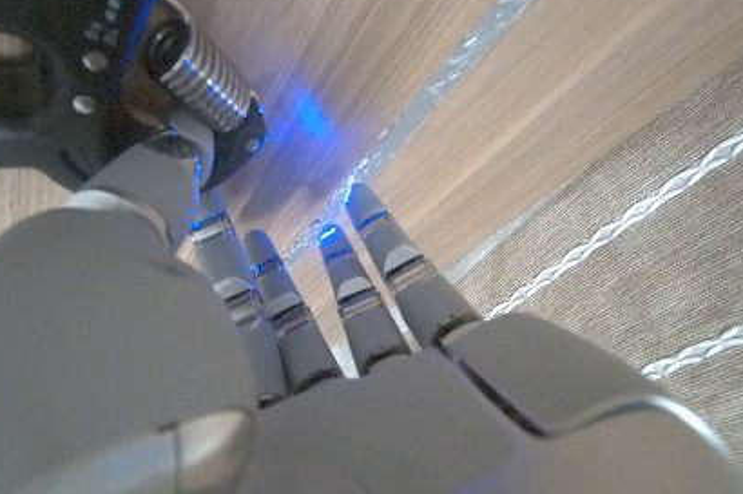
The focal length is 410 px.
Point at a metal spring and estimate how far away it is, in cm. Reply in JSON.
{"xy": [187, 64], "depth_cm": 9.3}
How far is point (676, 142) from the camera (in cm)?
29.7
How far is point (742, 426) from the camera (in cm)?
28.1
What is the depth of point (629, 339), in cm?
32.6
